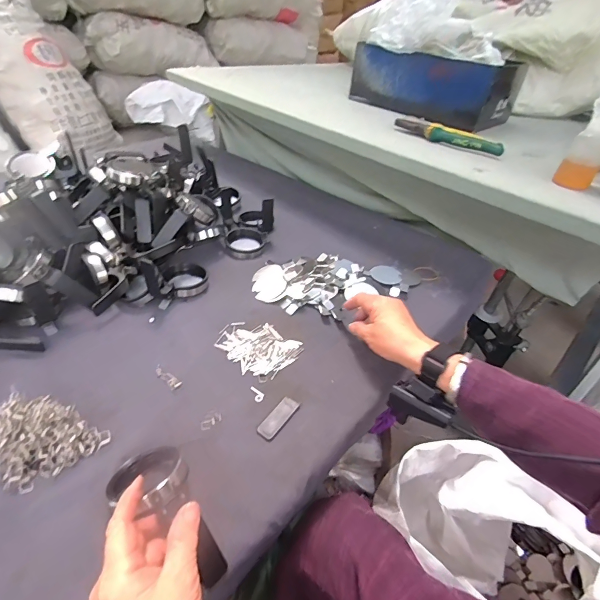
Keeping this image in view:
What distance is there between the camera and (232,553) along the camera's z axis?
334 mm

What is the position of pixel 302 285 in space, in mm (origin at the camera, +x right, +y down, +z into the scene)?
(4, -23, 598)

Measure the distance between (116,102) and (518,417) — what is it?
2733 mm

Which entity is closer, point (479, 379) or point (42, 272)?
point (479, 379)

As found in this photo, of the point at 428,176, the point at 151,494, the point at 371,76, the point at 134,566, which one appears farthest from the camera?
the point at 371,76

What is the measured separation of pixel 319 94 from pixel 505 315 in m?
0.78

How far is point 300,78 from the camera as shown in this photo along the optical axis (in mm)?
1041

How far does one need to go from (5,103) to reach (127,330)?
1881 mm

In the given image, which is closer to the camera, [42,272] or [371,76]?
[42,272]

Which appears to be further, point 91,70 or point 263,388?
point 91,70

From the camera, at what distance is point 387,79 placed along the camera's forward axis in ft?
2.74

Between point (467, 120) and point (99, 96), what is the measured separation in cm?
234.7

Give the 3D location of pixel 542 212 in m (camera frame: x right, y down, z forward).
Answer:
(0.323, -0.117, 0.500)

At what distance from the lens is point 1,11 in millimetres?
1649

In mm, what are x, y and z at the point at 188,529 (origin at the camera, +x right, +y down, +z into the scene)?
(-86, 178, 291)

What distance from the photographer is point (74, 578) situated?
30.9cm

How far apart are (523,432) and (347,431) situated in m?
0.18

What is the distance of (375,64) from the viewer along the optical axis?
0.83 metres

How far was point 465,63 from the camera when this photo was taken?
2.292ft

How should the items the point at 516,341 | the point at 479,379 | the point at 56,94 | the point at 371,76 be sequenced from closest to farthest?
the point at 479,379, the point at 371,76, the point at 516,341, the point at 56,94

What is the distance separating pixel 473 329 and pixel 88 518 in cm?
99.3

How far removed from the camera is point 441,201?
664 millimetres

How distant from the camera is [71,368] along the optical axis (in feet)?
1.55
